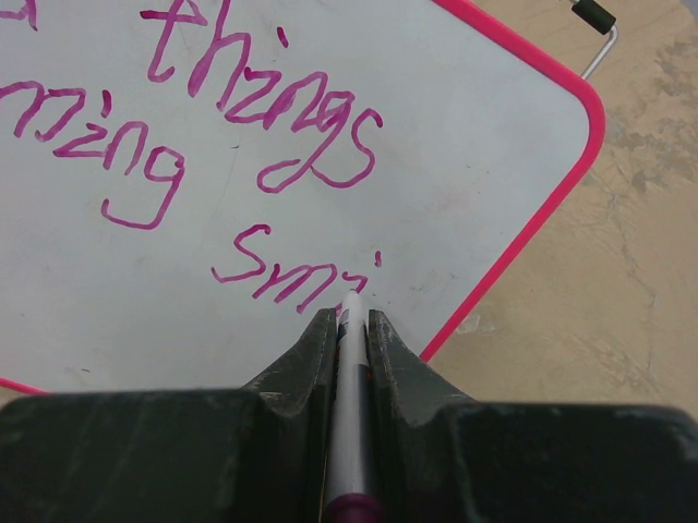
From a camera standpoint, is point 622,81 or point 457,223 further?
point 622,81

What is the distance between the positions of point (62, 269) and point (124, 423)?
19.5 centimetres

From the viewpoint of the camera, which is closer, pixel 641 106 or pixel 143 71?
pixel 143 71

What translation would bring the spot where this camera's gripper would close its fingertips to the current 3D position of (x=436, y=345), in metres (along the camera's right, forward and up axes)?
(0.040, 0.057, -0.019)

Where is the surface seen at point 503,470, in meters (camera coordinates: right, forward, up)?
(0.012, 0.035, -0.017)

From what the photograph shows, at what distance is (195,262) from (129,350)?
0.208ft

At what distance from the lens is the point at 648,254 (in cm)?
35.1

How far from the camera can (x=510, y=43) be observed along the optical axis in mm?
142

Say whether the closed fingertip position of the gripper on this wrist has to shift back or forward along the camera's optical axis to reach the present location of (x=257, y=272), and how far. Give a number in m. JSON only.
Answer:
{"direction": "forward", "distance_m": 0.039}

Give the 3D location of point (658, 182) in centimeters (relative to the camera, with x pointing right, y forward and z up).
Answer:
(25.6, 36.1, 7.3)

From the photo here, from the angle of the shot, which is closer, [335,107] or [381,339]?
[381,339]

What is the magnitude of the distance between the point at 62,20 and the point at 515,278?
305 millimetres

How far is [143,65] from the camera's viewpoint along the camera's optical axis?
15.0cm

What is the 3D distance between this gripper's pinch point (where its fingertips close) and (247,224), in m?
0.064

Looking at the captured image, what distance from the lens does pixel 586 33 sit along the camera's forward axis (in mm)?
369

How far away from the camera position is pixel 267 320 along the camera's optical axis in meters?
0.199

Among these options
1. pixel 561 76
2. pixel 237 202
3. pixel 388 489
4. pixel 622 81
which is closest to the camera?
pixel 388 489

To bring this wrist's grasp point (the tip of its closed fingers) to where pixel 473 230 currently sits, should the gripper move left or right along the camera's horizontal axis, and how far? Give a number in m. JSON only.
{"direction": "right", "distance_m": 0.049}

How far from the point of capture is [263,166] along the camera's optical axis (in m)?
0.167

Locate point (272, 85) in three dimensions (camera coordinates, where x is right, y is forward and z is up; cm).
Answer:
(-3.0, 15.2, 6.5)

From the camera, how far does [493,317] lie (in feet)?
1.067

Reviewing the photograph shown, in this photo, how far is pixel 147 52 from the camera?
0.148 metres

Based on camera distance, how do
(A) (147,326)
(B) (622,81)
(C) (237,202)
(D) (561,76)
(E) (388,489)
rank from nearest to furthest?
(E) (388,489), (D) (561,76), (C) (237,202), (A) (147,326), (B) (622,81)

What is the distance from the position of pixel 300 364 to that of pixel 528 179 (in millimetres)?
121

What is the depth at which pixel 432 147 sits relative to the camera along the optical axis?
0.162 m

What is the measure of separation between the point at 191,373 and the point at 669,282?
14.57 inches

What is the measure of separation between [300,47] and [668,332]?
36.2 centimetres
